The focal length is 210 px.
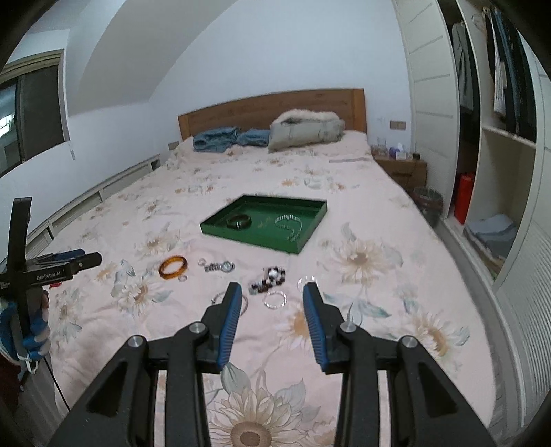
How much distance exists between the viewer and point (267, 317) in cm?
32.1

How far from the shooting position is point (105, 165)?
1492mm

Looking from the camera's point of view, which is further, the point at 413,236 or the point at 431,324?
the point at 413,236

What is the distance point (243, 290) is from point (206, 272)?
10.9cm

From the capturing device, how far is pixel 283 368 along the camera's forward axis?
0.787 ft

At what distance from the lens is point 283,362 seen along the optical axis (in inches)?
9.76

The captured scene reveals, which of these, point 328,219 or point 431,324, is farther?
point 328,219

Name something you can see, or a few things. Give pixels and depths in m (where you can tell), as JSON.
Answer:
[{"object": "grey jacket", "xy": [304, 131], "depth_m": 1.308}, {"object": "watch", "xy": [220, 266], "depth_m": 0.447}, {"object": "silver necklace", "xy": [290, 224]}, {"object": "dark bangle", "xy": [238, 220]}, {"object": "dark bead bracelet", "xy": [270, 276]}, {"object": "amber bangle", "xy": [174, 265]}]

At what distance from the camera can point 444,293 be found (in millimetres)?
275

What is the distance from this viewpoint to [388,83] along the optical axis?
1.314 meters

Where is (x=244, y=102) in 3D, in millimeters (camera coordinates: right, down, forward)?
(-260, -1194, 1687)

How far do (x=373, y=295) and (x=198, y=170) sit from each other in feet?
4.362

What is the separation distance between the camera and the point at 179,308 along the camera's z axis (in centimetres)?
35.3

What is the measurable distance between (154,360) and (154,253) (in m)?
0.537

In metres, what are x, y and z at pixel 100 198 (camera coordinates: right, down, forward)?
(-1.646, -0.315, 1.505)

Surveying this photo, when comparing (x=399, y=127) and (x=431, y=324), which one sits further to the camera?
(x=399, y=127)

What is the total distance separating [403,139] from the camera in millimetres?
1564

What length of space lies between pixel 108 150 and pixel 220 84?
1.280 m
